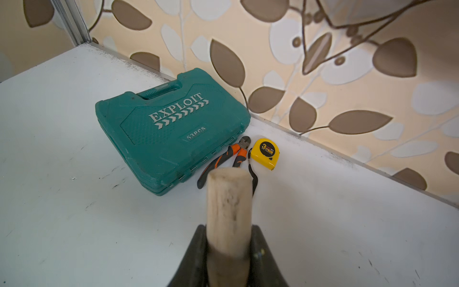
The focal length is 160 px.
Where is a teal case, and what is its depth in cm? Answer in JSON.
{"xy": [168, 126], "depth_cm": 28.2}
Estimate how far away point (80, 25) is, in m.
0.438
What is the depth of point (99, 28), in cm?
43.7
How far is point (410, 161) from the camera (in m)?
0.398
